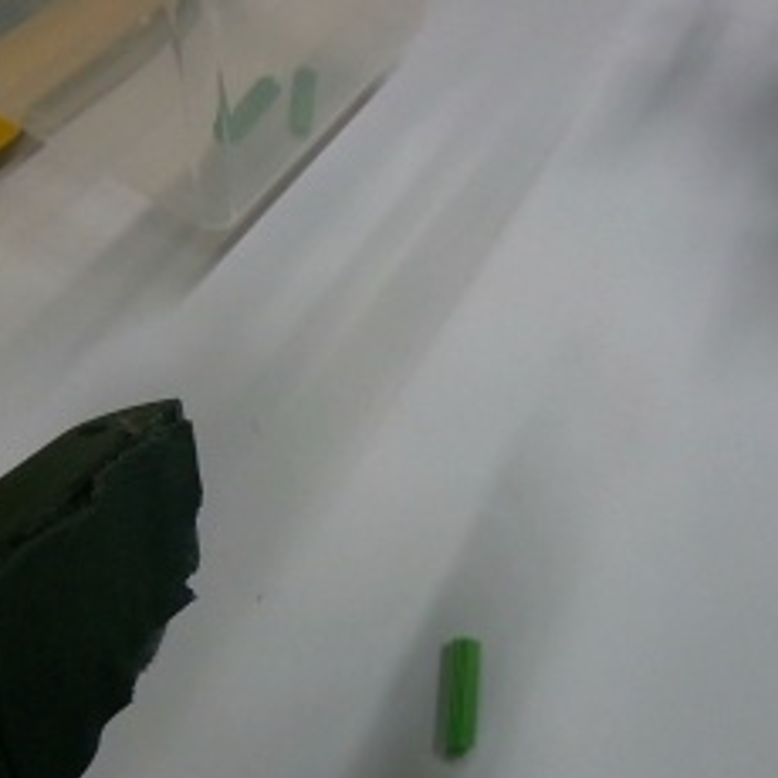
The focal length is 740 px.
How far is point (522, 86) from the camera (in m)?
0.28
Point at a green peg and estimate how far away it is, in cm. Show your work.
Location: (461, 695)
Edge pixels: (456, 759), (461, 638)
Size in pixels = sqrt((461 - 456)**2 + (759 - 638)**2) = 121 px
True size ~ 2.6 cm
Distance = focal length * true size / size in pixels = 740 * 2.6 / 121 = 15.9 cm
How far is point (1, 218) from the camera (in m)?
0.21
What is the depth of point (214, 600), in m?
0.17
